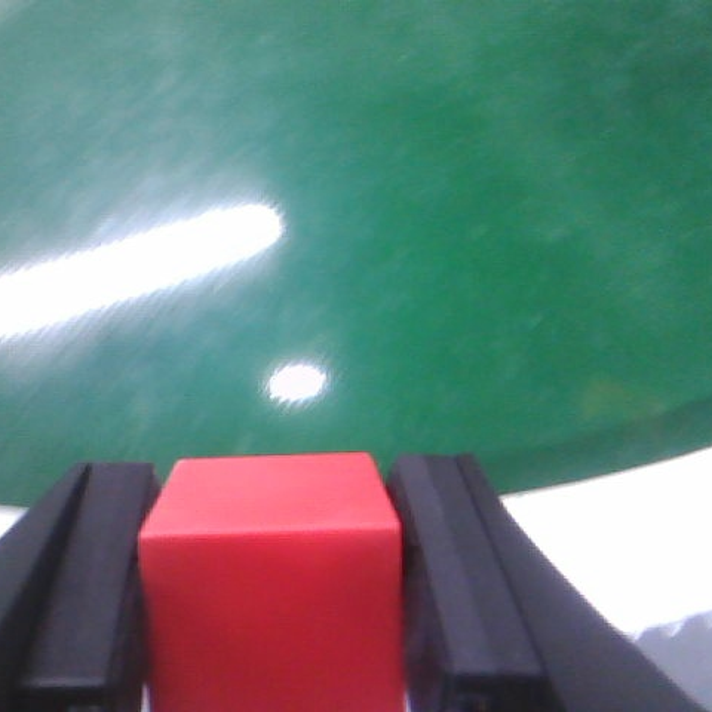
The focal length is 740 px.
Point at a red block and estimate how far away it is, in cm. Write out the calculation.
Pixel: (269, 552)
Edges: (145, 587), (400, 582)
Size in pixels = √((400 - 145)² + (587 - 582)²) = 255 px
Real size ≈ 3.3 cm
Depth = focal length × real size / size in pixels = 740 × 3.3 / 255 = 9.6 cm
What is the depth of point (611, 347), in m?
0.39
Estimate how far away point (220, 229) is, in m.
0.43
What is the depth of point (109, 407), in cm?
37.5
